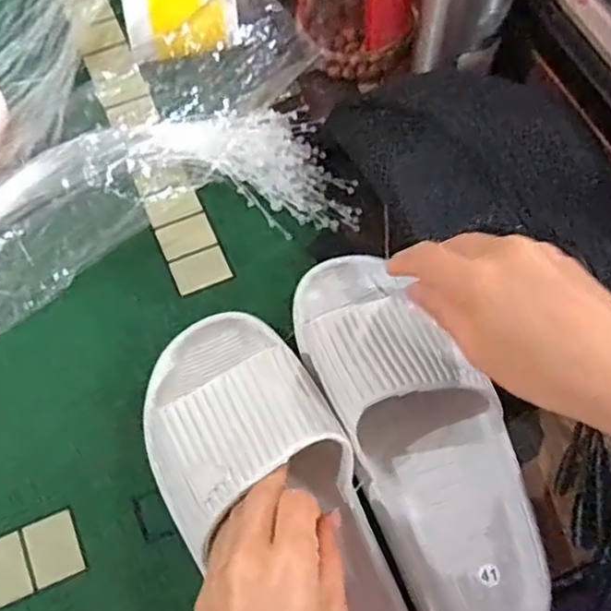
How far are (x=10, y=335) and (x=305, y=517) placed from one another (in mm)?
260

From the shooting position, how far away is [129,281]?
0.475m

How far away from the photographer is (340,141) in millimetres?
475

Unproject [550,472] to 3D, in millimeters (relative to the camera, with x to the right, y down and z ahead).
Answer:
(158, 107, 399)

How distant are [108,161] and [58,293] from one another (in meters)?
0.101

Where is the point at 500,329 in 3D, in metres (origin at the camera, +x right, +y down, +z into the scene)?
(0.090, 0.011, 0.294)

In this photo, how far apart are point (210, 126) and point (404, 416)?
0.825ft

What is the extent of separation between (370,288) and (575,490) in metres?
0.187

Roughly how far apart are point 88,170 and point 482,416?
1.073 ft

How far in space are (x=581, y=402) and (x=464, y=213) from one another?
0.615ft

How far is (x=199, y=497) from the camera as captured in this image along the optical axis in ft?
1.164

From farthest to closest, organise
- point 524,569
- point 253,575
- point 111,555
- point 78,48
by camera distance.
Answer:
1. point 78,48
2. point 111,555
3. point 524,569
4. point 253,575

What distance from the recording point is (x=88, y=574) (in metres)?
0.384

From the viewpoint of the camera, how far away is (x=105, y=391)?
43.4cm

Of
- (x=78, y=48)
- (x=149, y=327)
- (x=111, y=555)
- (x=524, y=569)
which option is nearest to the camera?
(x=524, y=569)

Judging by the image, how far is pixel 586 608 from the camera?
42.1 cm

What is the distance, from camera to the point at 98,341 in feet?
1.484

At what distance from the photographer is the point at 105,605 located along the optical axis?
377 millimetres

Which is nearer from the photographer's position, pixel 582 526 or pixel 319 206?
pixel 582 526

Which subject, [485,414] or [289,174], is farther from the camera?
[289,174]

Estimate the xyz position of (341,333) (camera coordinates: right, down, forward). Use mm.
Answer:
(22, 18, 396)

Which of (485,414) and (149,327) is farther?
(149,327)

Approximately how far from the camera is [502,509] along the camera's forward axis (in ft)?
1.208
